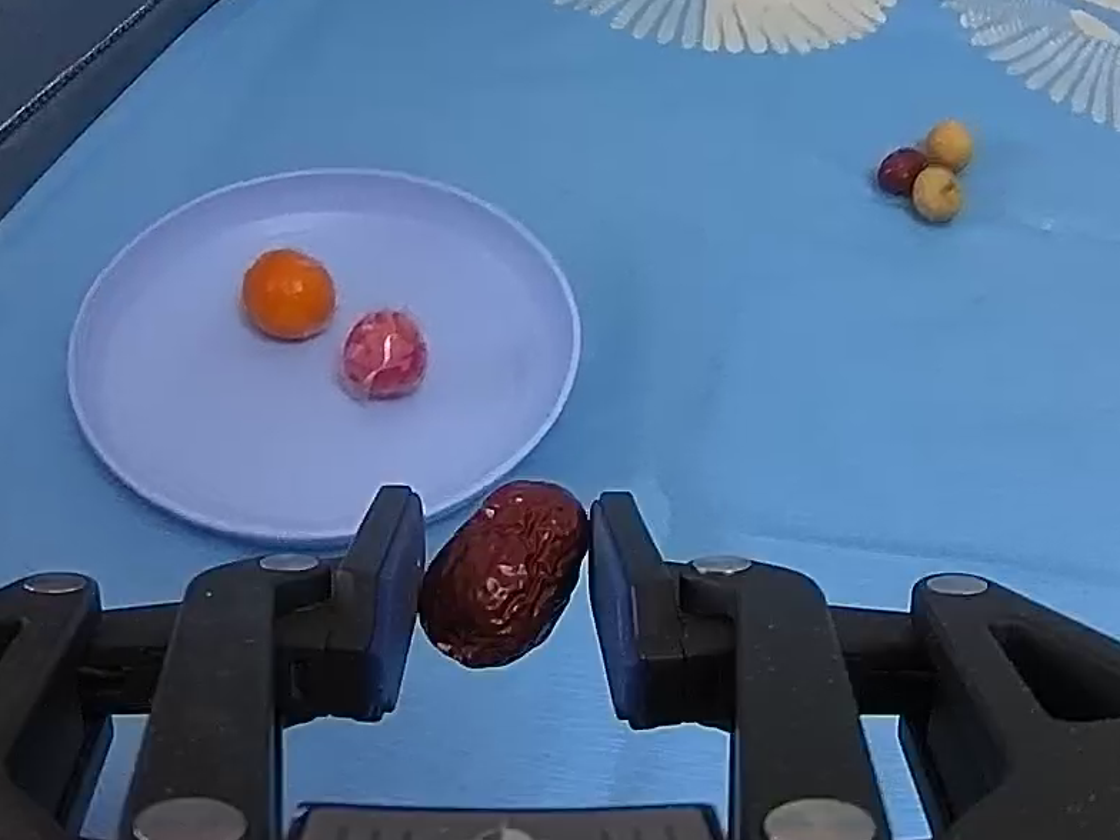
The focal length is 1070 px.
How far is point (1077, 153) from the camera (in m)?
0.55
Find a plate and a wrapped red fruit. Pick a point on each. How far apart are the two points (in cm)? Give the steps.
Plate: pixel (176, 439), depth ≈ 39.2 cm
Wrapped red fruit: pixel (386, 353), depth ≈ 40.1 cm
Difference in the image plane ≈ 8.8 cm
Depth difference = 40.1 - 39.2 = 0.9 cm
Straight-line distance = sqrt(difference in the image plane^2 + depth difference^2) = sqrt(8.8^2 + 0.9^2) = 8.8 cm
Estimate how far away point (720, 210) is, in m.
0.51
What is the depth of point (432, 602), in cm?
12.7
